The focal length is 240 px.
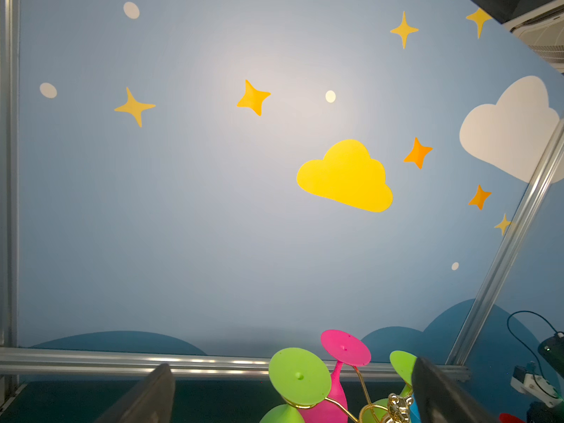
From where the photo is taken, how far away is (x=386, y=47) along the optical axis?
0.501 metres

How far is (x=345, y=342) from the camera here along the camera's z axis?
33.7 cm

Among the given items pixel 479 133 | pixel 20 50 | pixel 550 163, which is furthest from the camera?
pixel 550 163

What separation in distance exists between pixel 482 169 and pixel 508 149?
0.087 meters

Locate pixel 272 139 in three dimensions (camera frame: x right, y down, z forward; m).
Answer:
(-0.018, -0.131, 0.491)

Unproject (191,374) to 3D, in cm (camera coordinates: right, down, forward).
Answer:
(-19.9, 33.8, 50.4)

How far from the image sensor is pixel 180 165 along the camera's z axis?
46.8 cm

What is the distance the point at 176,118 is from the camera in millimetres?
452

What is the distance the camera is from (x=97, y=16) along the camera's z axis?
0.406 metres

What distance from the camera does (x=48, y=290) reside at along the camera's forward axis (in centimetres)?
46.7

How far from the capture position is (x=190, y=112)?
0.454 m

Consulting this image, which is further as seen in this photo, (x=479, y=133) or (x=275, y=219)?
(x=479, y=133)

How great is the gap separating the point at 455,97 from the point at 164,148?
0.641 metres

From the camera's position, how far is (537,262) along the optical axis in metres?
0.636

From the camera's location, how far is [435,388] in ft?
0.234

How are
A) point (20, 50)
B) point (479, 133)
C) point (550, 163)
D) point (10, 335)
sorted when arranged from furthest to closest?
point (550, 163), point (479, 133), point (10, 335), point (20, 50)

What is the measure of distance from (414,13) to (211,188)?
517mm

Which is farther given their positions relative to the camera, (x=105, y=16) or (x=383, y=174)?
(x=383, y=174)

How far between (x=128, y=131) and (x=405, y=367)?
0.572 meters

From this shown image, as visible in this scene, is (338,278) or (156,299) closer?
(156,299)

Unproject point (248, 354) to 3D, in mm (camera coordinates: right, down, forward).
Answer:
(-85, 345, 587)

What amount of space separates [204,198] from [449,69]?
59.3cm

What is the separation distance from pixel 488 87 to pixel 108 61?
78.4cm
